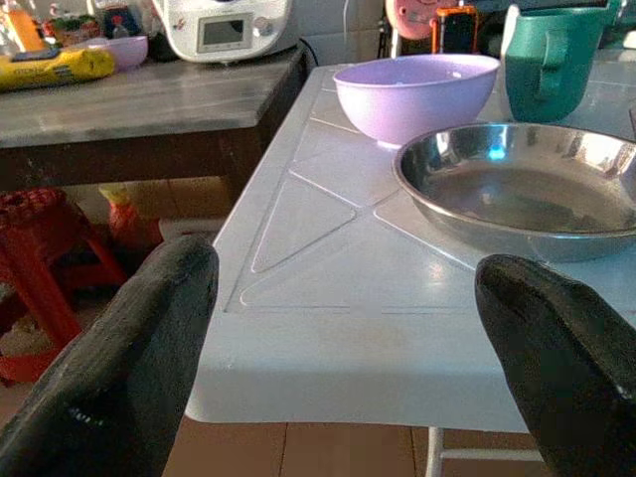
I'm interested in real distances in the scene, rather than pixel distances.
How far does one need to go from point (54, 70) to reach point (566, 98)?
0.957 meters

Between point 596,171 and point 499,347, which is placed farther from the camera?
point 596,171

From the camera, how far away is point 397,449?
0.836 meters

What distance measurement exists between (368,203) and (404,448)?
734mm

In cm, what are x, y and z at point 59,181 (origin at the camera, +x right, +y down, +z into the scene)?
(-41.7, -8.8, 64.1)

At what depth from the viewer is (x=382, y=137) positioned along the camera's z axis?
0.358 m

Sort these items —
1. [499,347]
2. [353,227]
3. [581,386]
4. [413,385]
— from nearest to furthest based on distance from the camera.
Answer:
[581,386] < [499,347] < [413,385] < [353,227]

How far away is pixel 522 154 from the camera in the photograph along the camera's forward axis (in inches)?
11.76

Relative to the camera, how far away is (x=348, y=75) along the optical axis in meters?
0.391

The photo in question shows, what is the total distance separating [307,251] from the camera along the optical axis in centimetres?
23.9

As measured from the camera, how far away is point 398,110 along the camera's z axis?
0.319 m

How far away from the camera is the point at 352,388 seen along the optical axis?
0.554ft

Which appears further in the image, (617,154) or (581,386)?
(617,154)

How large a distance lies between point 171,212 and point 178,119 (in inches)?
25.98

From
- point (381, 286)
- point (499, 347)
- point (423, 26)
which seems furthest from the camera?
point (423, 26)

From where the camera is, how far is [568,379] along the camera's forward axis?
2.62 inches

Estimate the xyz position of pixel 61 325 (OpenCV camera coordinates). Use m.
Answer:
(-0.618, 0.212, 0.956)

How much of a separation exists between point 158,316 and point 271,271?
15.8cm

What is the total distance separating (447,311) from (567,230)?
10.4 cm

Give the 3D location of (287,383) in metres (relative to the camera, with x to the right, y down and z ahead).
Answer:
(-0.014, 0.063, 0.172)

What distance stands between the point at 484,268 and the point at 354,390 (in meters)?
0.094

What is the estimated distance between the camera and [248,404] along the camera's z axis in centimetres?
18.2

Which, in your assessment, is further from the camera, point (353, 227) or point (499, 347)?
point (353, 227)
